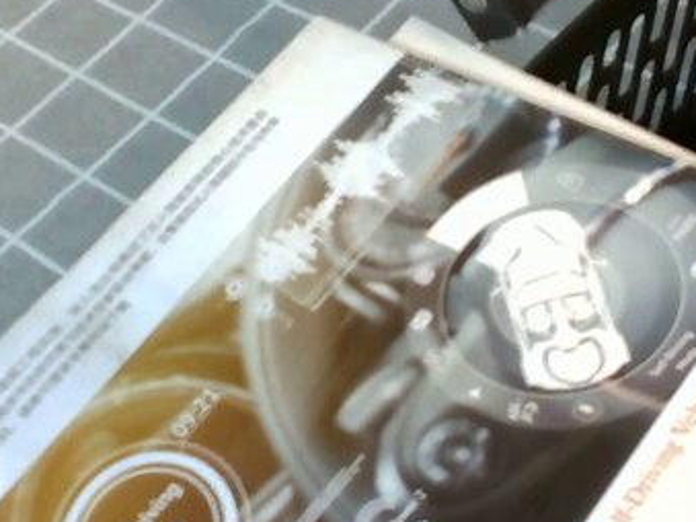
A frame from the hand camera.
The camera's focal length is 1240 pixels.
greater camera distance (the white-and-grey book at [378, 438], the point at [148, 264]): the point at [148, 264]
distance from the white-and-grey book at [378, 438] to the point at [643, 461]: 0.054m
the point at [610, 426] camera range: 0.250m
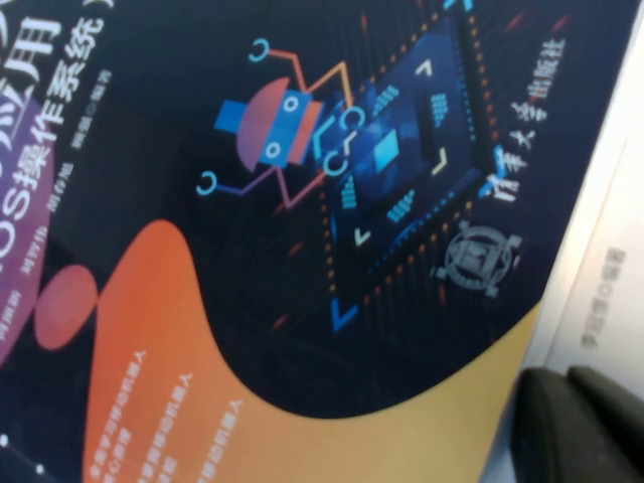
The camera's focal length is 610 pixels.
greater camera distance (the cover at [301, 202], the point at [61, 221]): the point at [61, 221]
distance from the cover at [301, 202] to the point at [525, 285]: 0.054m
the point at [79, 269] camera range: 0.172m
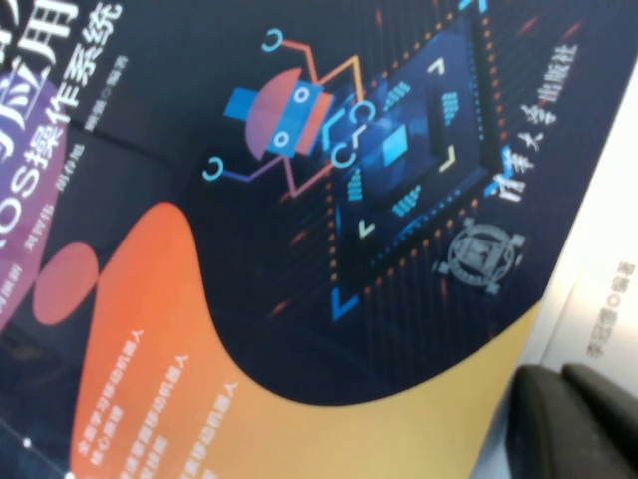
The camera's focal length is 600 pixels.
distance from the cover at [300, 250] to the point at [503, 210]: 0.048m
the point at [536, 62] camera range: 0.131m
